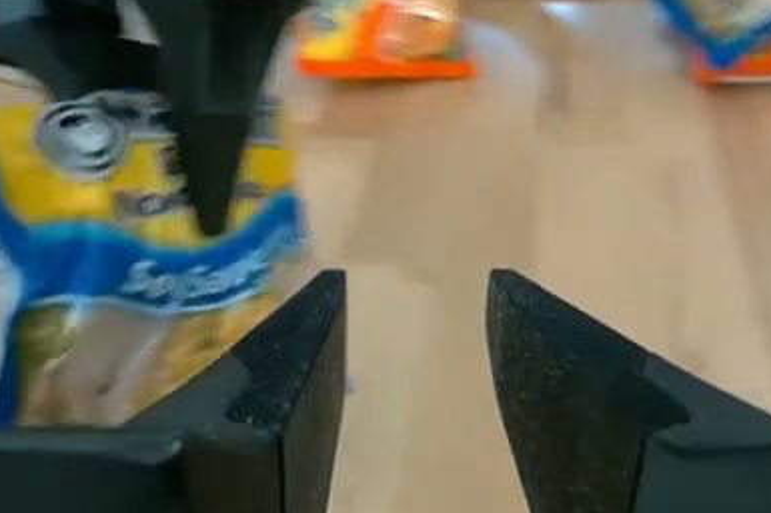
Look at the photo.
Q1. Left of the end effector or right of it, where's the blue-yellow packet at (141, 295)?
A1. left

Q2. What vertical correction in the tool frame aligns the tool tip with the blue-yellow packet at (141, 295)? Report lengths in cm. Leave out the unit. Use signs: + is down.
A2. 3.1

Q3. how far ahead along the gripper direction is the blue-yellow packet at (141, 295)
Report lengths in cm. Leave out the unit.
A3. 5.2

